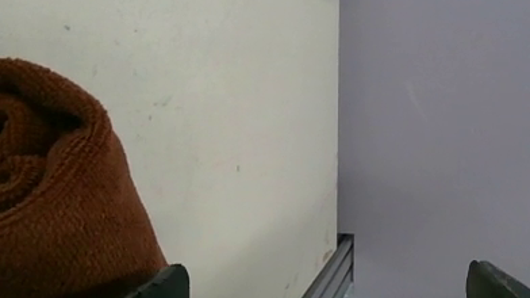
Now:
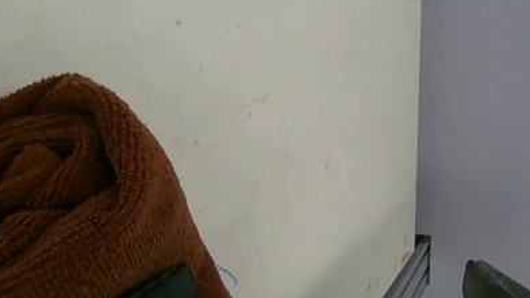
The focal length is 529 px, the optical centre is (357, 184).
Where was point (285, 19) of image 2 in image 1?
[188, 23]
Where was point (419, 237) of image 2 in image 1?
[342, 236]
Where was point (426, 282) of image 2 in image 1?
[350, 279]
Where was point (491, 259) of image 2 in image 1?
[411, 255]
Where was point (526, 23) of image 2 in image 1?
[440, 29]
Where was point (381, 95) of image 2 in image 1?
[297, 97]
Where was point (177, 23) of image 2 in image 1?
[66, 28]
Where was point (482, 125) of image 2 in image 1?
[400, 126]
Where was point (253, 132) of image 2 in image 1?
[154, 134]
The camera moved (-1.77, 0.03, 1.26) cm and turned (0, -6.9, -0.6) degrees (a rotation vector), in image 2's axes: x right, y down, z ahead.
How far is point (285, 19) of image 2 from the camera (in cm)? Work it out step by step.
In image 1: (188, 23)
Lens distortion: small
Corrected for the turn = (188, 23) rotated by (0, 6.9, 0.6) degrees = (258, 26)
Disparity in x = 258 - 285 = -27 px
Pixels from centre = 258 - 357 = -99 px
Depth = (focal length × move right - pixels from centre × move ahead) / disparity = (529 × (-1.77) - (-99) × 1.26) / (-27) = (-936.33 - (-124.74)) / (-27) = -811.59 / (-27) = 30.1 cm
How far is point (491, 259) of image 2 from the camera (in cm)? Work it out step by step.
In image 1: (411, 255)
Lens distortion: small
Corrected for the turn = (411, 255) rotated by (0, 6.9, 0.6) degrees = (476, 257)
Disparity in x = 476 - 491 = -15 px
Pixels from centre = 476 - 357 = 119 px
Depth = (focal length × move right - pixels from centre × move ahead) / disparity = (529 × (-1.77) - 119 × 1.26) / (-15) = (-936.33 - 149.94) / (-15) = -1086.27 / (-15) = 72.4 cm
